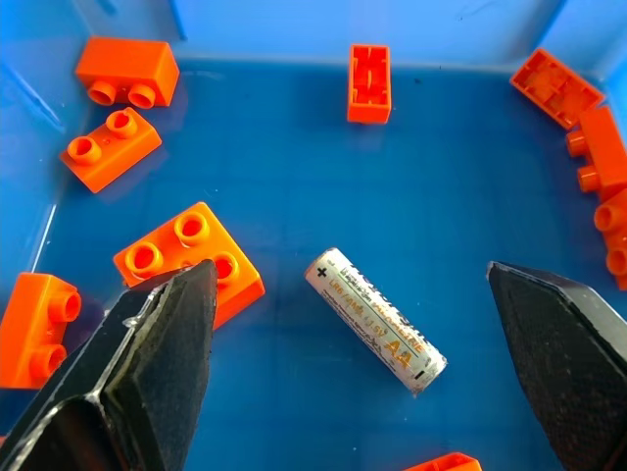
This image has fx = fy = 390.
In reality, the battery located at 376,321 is 1.4 centimeters wide.
